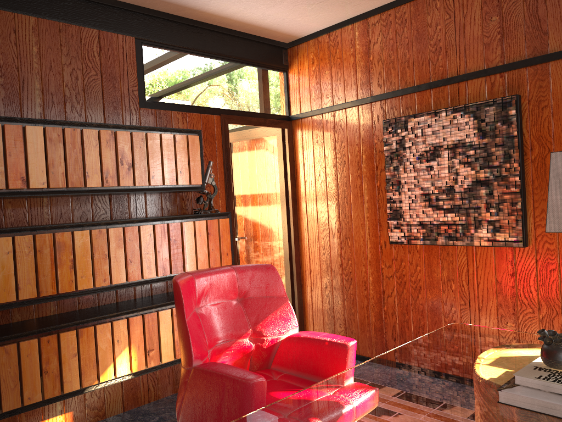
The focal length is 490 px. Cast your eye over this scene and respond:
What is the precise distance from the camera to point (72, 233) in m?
2.57

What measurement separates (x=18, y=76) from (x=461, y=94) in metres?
2.60

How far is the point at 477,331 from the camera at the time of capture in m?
2.14

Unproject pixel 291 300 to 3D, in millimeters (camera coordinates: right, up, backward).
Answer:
(87, -769, -4171)

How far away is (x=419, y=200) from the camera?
3.22 meters

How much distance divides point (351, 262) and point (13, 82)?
2535 mm

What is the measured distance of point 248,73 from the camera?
3850mm

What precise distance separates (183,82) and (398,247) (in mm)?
1914

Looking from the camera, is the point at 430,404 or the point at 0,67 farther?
the point at 0,67

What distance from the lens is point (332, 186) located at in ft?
12.6

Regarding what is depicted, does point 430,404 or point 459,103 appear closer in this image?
point 430,404

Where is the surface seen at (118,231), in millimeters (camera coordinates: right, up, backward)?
(-908, -115, -2715)

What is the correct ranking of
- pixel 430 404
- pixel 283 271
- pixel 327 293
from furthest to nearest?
pixel 283 271 → pixel 327 293 → pixel 430 404

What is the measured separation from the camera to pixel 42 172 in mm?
2449

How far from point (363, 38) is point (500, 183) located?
1472 millimetres

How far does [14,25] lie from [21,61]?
0.19m

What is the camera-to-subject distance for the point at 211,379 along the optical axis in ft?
5.85

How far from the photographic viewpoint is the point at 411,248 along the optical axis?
3.36 metres

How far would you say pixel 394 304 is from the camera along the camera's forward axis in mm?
3489

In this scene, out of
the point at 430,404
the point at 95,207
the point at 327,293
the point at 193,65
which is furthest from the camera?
the point at 327,293

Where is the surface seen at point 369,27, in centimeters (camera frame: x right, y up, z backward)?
(64, 132, -351)

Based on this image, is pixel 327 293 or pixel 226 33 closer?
pixel 226 33

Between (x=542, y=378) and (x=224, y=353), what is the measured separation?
134 centimetres
